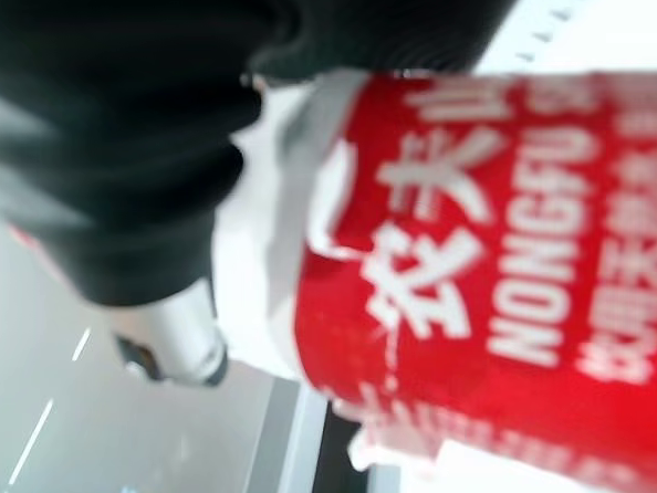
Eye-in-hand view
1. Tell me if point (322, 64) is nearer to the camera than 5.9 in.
yes
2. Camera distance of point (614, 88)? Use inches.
roughly 2.6 in
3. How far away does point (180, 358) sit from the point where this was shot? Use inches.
roughly 3.5 in
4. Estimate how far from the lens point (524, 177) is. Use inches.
roughly 2.5 in
